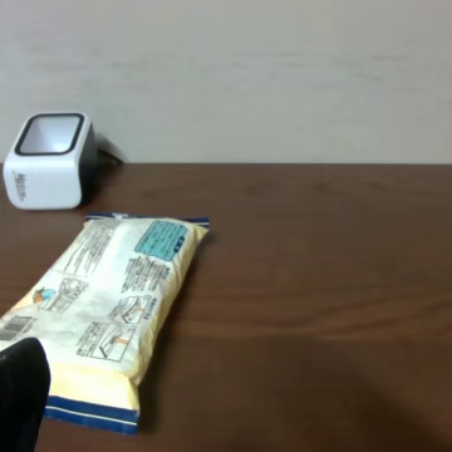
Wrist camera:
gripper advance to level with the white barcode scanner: 15 inches
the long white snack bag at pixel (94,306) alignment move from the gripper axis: 4 inches left; 4 inches down
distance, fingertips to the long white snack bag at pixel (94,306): 9 inches
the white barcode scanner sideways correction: 9 inches left
